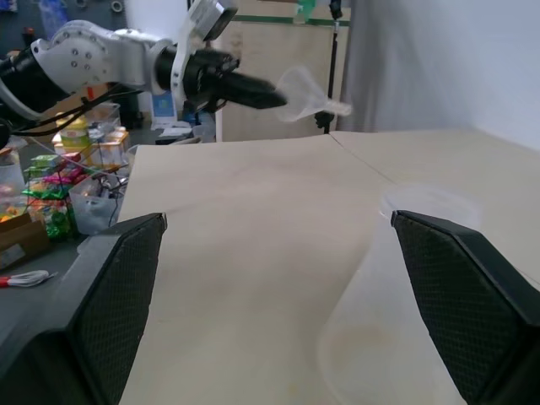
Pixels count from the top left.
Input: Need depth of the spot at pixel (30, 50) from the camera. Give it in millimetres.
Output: The camera is 331mm from the spot at pixel (30, 50).
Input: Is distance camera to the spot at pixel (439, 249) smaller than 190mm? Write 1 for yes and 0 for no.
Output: 1
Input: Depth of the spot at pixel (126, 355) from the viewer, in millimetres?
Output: 71mm, roughly.
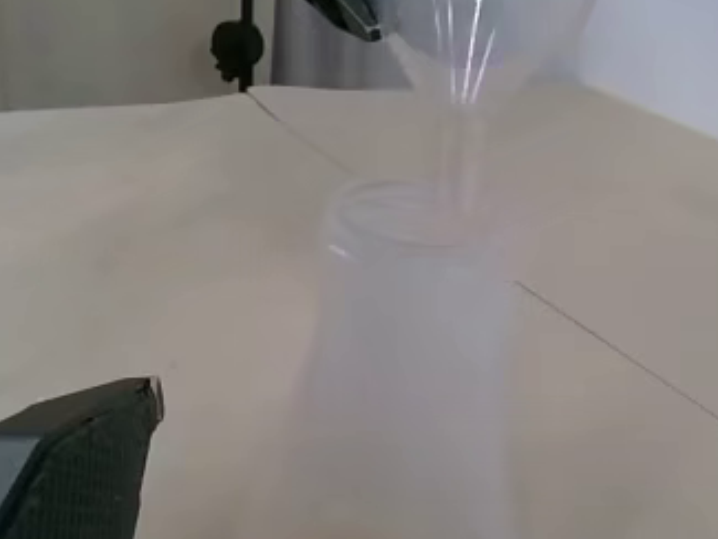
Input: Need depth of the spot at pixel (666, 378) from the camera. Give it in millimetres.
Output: The camera is 403mm from the spot at pixel (666, 378).
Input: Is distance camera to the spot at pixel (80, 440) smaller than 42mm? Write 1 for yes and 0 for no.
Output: 0
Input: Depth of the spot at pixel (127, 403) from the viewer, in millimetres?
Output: 93mm, roughly.
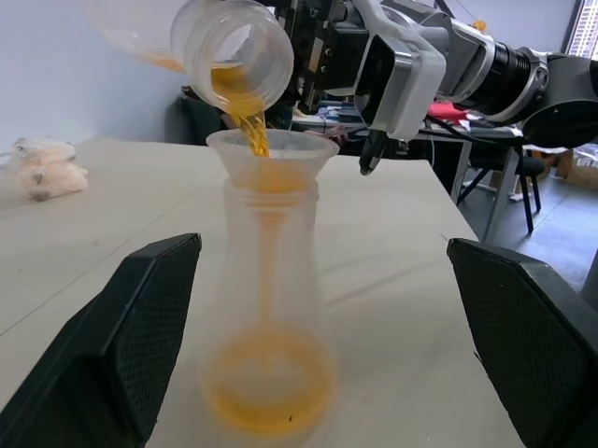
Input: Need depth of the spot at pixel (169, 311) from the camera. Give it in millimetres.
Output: The camera is 76mm from the spot at pixel (169, 311).
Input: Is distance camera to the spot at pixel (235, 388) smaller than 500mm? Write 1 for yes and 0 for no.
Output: 1
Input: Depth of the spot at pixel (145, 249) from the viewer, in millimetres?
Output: 81mm, roughly.
